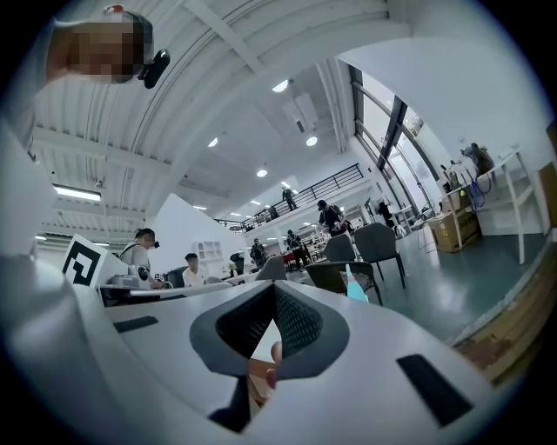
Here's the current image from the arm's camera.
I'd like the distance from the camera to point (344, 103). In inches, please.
approx. 124.2in
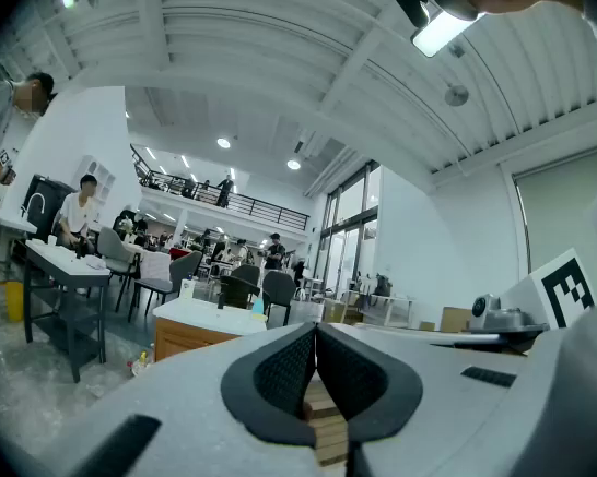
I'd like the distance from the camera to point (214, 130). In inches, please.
approx. 219.3in
